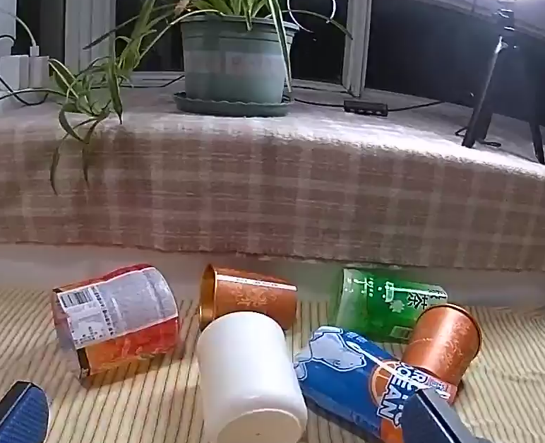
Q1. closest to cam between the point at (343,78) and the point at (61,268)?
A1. The point at (61,268).

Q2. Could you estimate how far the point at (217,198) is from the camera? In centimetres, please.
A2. About 44.4 cm.

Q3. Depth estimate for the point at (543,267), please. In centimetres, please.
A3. About 50.4 cm.

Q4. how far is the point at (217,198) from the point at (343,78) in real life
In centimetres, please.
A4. About 89.7 cm.

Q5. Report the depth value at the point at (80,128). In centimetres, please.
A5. About 39.9 cm.

